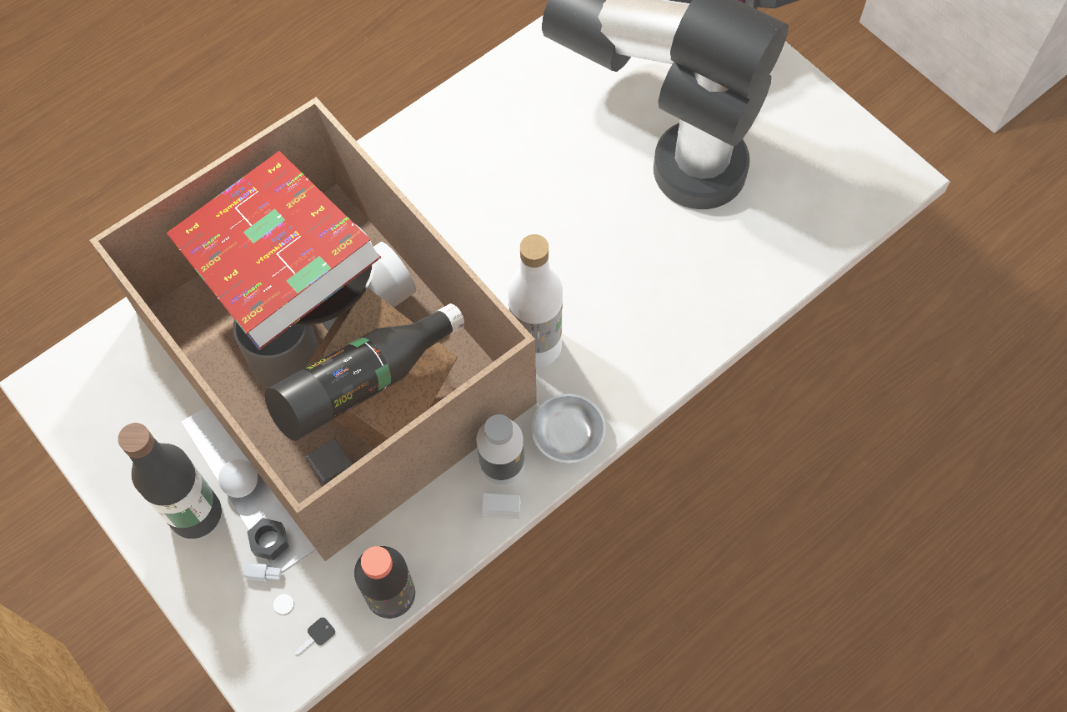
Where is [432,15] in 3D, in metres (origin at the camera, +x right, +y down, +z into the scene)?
(-0.218, -0.732, 2.715)

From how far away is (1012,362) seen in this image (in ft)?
7.710

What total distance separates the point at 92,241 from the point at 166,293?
16.6 cm

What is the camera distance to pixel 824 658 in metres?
2.122

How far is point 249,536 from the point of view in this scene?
1383mm

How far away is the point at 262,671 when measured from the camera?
4.405 feet

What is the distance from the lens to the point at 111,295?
2.434m

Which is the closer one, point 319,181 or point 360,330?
point 360,330

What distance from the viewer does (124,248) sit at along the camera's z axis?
1413 mm

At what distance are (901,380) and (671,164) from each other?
0.965m

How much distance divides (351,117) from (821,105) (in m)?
1.229

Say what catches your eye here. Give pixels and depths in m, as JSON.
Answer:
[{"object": "cube", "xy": [328, 461], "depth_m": 1.399}, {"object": "bottle", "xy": [355, 373], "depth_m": 1.282}]

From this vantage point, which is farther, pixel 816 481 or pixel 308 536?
pixel 816 481

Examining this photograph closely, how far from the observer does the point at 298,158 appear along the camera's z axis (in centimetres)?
150.6

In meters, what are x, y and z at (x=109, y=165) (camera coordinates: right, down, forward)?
(-0.859, -0.386, 2.561)

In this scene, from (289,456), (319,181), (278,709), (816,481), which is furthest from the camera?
(816,481)

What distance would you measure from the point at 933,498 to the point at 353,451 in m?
1.220

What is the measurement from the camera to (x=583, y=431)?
145.1cm
